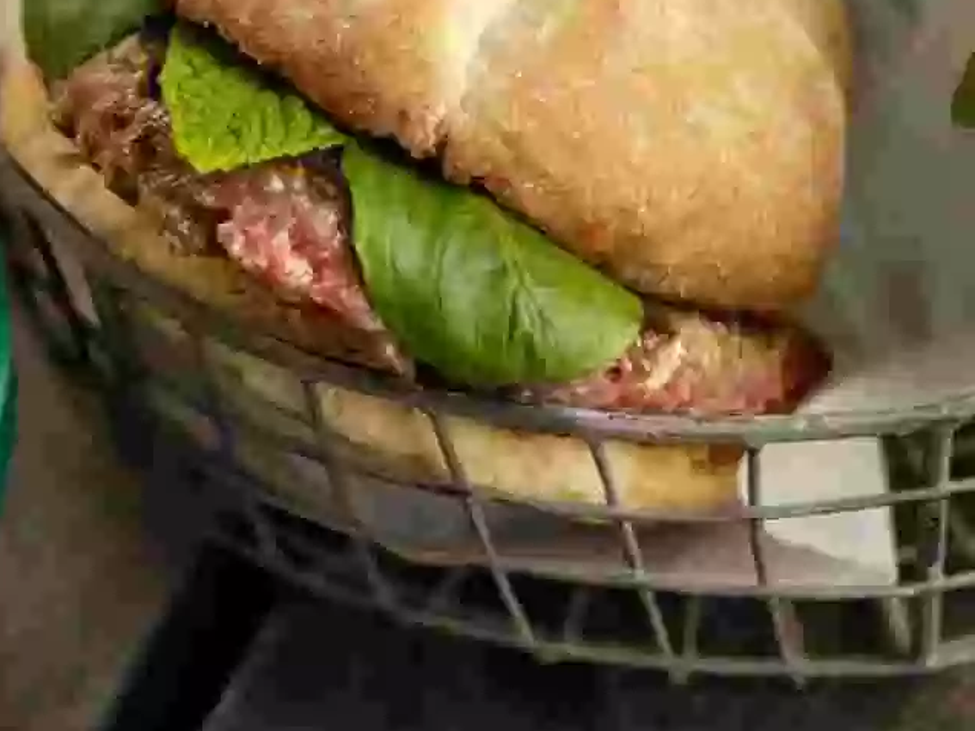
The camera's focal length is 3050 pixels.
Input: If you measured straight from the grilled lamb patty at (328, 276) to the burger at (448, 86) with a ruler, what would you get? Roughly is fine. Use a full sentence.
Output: Measured point to point, the grilled lamb patty at (328, 276) and the burger at (448, 86) are 0.03 meters apart.
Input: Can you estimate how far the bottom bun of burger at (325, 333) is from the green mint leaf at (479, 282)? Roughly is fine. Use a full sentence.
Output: The distance from the green mint leaf at (479, 282) to the bottom bun of burger at (325, 333) is 0.03 meters.
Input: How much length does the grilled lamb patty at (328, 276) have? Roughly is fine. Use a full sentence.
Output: The real-world length of the grilled lamb patty at (328, 276) comes to approximately 0.10 meters.
